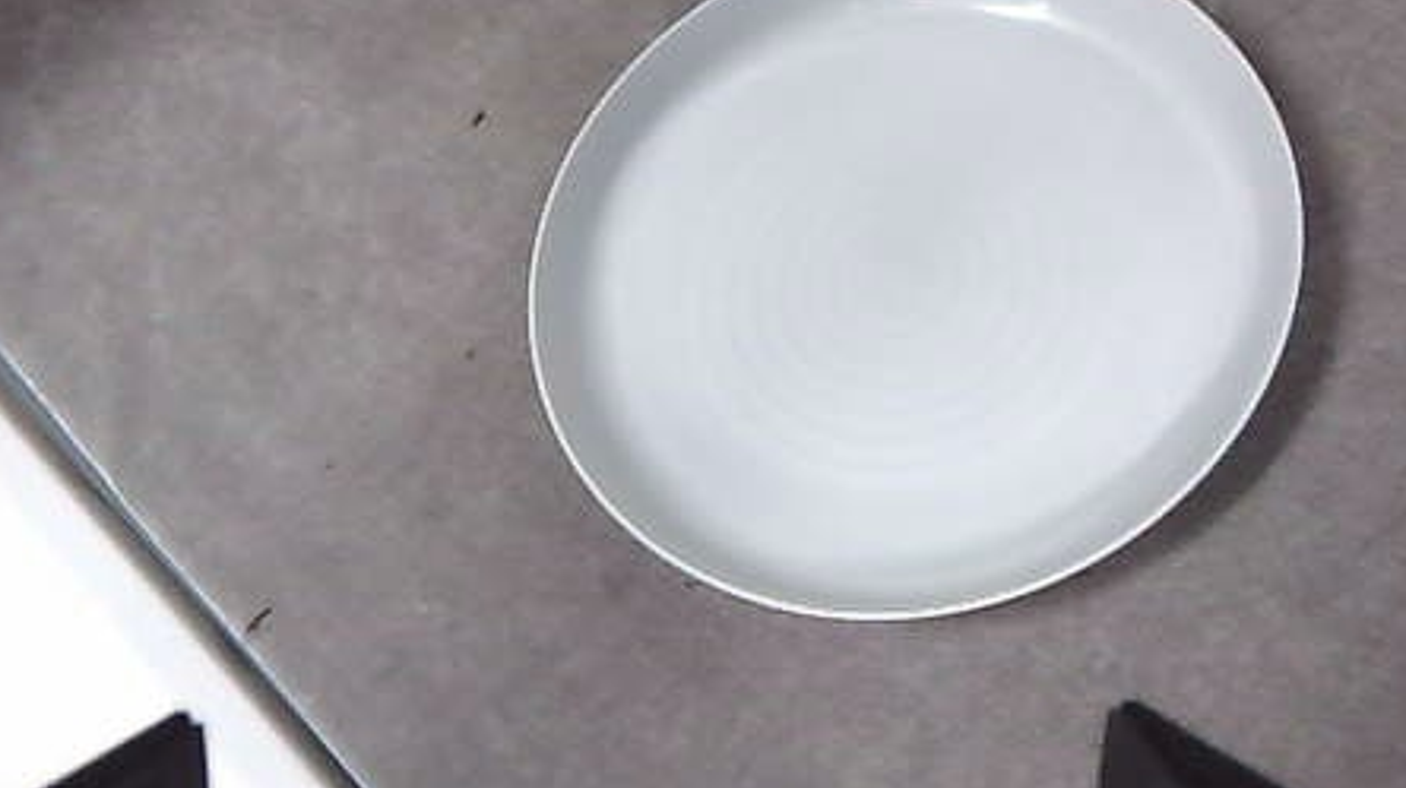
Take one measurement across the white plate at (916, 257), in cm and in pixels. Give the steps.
Physical span ≈ 18.5 cm
Opposite edges: (533, 272), (1299, 272)
Apparent span = 1299 - 533 = 766 px
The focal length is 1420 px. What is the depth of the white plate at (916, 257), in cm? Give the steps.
Distance from the camera = focal length · physical span / apparent span = 1420 · 18.5 / 766 = 34.3 cm
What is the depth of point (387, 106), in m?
0.438
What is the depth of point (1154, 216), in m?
0.341
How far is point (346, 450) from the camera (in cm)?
39.8
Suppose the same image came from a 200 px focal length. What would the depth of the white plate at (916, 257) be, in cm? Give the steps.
Distance from the camera = focal length · physical span / apparent span = 200 · 18.5 / 766 = 4.8 cm
